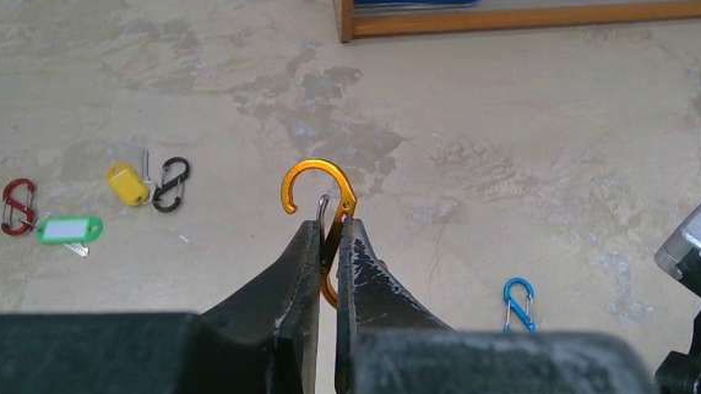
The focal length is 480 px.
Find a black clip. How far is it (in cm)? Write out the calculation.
Position in the image: (175, 182)
Edge pixels: (162, 212), (180, 157)
Size in pixels = √((180 - 162)² + (212 - 157)²) = 58 px
True size ≈ 5.1 cm
Distance from the camera = focal length · true size / size in pixels = 480 · 5.1 / 58 = 42.2 cm
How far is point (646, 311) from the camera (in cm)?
36.9
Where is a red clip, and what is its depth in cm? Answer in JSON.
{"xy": [12, 204], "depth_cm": 38.2}
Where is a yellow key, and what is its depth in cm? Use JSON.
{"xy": [124, 178], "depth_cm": 39.8}
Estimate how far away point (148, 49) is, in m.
0.479
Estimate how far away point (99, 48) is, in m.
0.477
